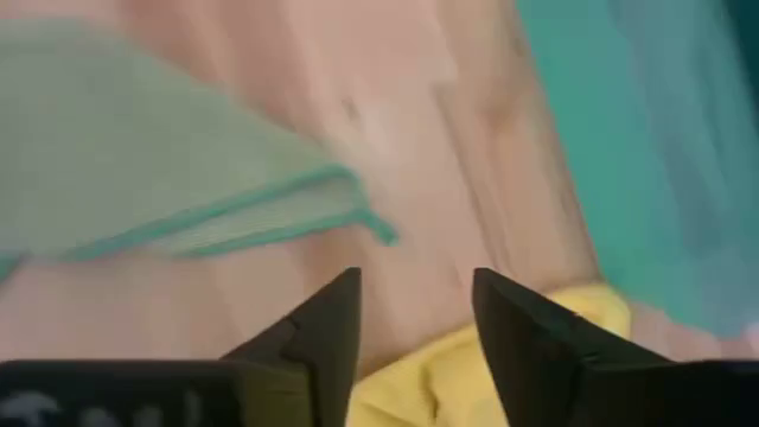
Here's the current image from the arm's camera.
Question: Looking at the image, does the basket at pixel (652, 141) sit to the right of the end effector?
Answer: yes

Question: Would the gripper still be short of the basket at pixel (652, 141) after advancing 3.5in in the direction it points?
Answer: yes

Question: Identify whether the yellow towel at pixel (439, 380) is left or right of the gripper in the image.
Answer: right

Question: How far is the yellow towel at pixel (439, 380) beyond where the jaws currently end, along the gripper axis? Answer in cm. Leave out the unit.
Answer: 7.8

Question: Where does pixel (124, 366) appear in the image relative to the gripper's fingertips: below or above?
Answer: below

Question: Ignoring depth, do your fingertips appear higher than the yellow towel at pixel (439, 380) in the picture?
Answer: yes

